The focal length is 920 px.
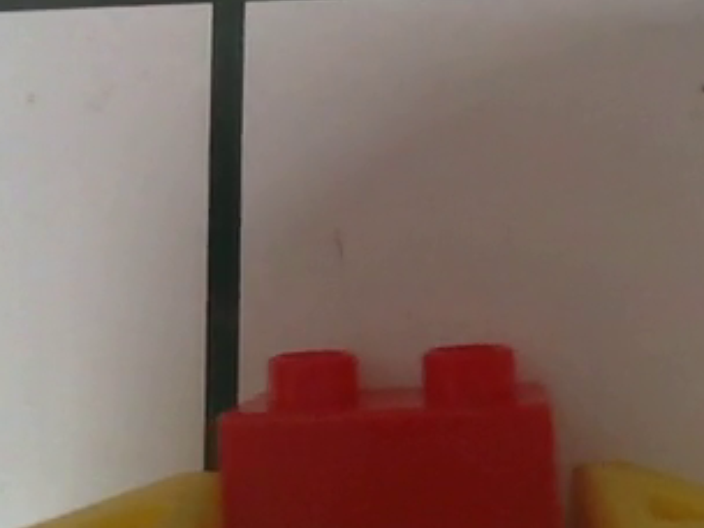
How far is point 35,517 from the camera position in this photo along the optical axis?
0.359 ft

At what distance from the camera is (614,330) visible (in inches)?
3.81

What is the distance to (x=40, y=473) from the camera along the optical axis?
109mm

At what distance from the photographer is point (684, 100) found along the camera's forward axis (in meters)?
0.10

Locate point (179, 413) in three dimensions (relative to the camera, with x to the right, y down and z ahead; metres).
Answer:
(-0.019, 0.017, 0.106)

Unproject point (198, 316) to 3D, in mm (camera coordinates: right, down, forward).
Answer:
(-17, 6, 106)

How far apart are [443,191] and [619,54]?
0.02m

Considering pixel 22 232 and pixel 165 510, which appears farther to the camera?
pixel 22 232

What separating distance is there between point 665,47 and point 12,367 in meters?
0.08

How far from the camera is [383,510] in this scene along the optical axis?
8.5 centimetres

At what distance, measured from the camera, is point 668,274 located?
96 millimetres

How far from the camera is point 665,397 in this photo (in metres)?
0.10

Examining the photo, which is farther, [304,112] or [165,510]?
[304,112]

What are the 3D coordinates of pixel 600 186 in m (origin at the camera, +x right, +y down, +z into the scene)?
(0.027, -0.008, 0.097)

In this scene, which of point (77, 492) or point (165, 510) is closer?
point (165, 510)

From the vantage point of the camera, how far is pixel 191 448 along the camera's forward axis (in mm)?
106

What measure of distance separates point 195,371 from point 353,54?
0.131ft

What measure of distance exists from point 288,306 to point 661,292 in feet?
0.13

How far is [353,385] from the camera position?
91 millimetres

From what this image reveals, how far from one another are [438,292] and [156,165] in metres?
0.04

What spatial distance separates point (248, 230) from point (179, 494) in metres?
0.03
